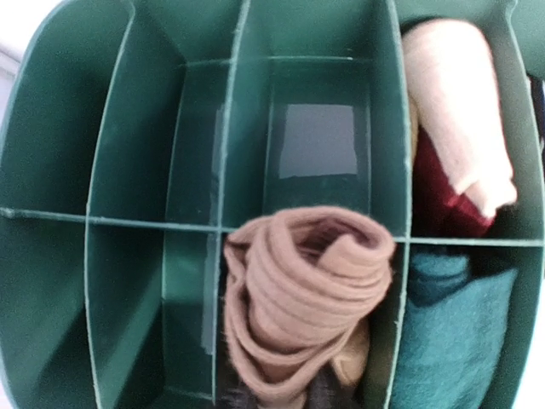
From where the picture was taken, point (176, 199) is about 17 centimeters away.
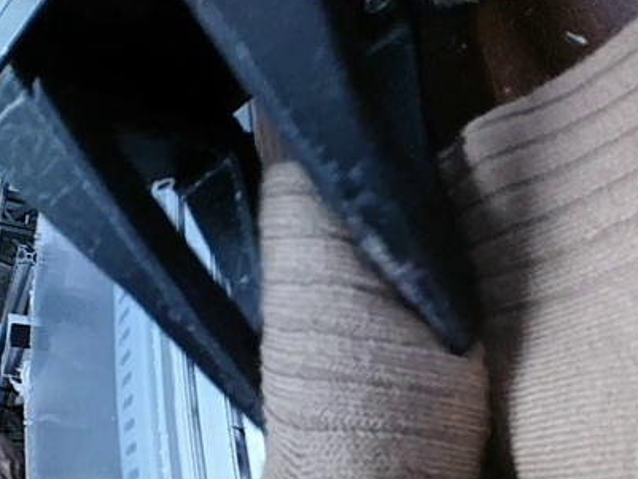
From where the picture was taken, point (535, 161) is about 8 centimeters away.
